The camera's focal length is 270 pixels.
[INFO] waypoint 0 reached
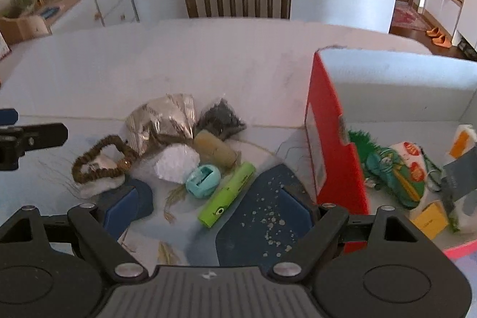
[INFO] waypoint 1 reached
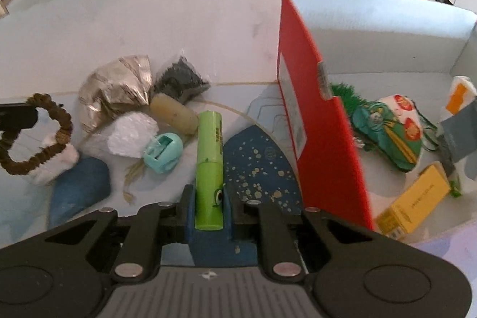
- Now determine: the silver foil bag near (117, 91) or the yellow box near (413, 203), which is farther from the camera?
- I'd go with the silver foil bag.
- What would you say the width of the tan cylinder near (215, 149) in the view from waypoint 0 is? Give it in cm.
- 3 centimeters or so.
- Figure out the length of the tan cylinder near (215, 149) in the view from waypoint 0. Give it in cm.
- About 6 centimeters, I think.
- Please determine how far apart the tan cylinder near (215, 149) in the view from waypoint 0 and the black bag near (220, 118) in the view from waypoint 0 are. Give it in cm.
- ~5 centimeters
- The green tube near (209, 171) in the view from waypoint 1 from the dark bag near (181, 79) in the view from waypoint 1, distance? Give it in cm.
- Approximately 15 centimeters.
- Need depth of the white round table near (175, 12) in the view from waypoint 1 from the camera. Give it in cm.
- It's roughly 39 centimeters from the lens.
